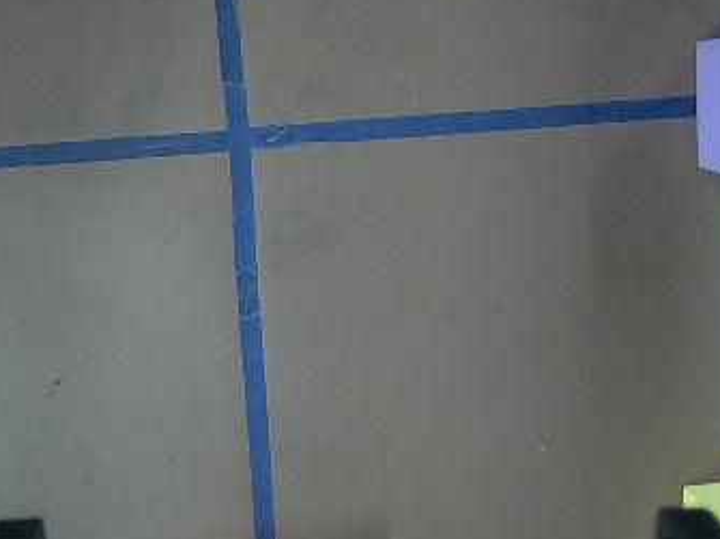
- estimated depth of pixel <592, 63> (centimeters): 46
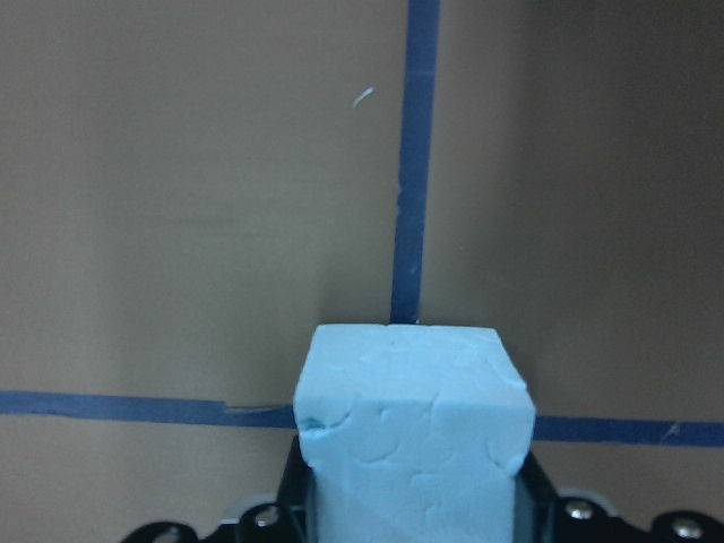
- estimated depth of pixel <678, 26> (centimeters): 17
